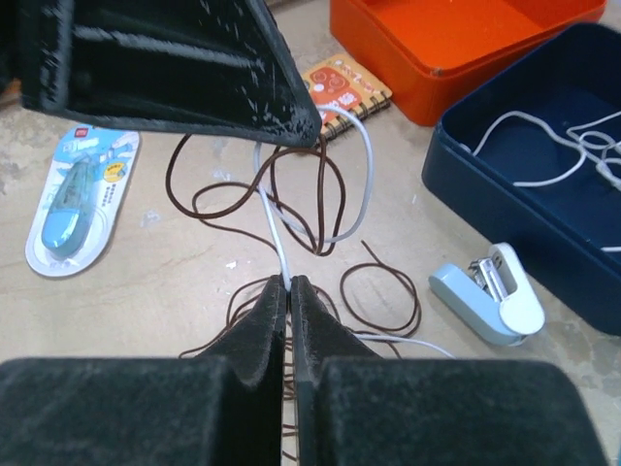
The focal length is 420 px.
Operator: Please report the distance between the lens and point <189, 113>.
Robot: Point <189, 113> sits about 12.5 cm away.
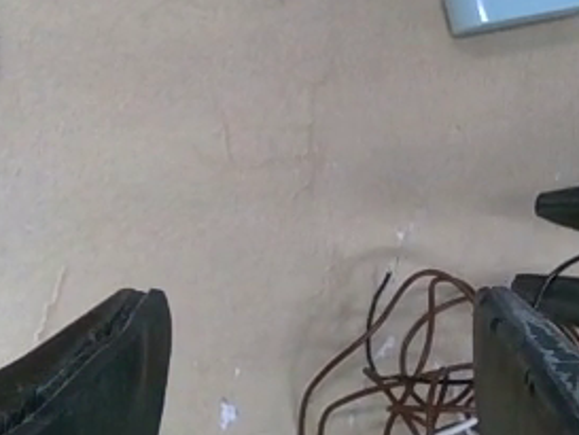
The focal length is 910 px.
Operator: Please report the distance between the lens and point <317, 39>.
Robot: Point <317, 39> sits about 29.5 cm away.
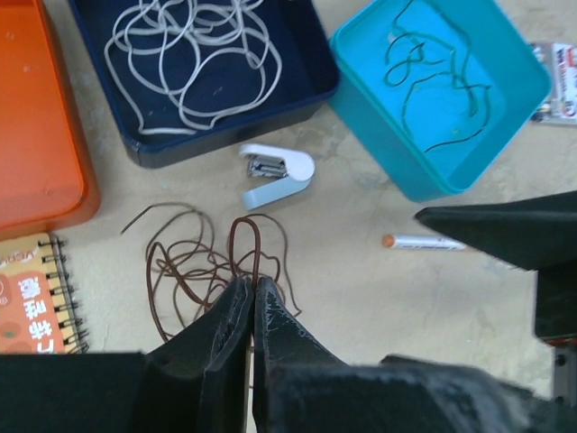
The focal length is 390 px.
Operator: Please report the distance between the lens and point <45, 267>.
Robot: Point <45, 267> sits about 28.1 cm away.
